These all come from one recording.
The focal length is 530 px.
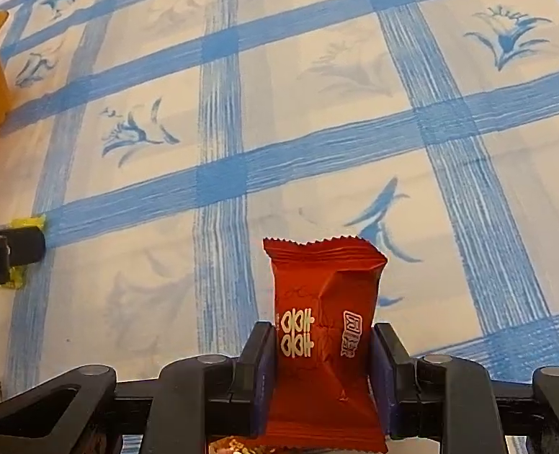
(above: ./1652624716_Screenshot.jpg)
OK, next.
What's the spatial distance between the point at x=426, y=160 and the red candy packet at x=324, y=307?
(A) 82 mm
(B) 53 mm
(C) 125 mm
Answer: C
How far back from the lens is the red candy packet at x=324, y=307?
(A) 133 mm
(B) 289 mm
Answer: A
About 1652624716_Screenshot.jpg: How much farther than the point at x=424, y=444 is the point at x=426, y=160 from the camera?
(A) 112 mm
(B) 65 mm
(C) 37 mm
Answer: B
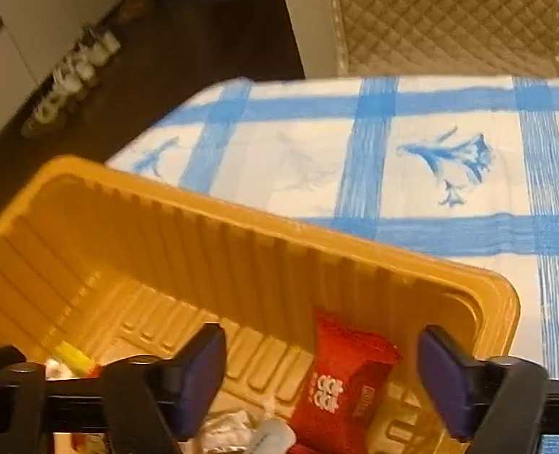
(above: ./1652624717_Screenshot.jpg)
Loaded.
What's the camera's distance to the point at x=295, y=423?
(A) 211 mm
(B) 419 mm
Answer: A
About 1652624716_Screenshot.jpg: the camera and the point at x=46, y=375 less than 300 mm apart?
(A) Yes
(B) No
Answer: A
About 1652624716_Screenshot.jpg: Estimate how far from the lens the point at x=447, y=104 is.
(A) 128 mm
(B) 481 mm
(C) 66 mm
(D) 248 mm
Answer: D
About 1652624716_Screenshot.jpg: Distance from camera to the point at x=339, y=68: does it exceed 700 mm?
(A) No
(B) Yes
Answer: A
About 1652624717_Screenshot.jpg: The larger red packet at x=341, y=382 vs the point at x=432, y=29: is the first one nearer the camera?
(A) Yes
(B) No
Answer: A
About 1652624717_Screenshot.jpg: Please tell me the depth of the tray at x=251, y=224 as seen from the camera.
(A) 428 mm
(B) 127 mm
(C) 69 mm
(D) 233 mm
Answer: D
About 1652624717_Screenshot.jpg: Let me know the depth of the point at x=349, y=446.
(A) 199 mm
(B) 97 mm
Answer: A
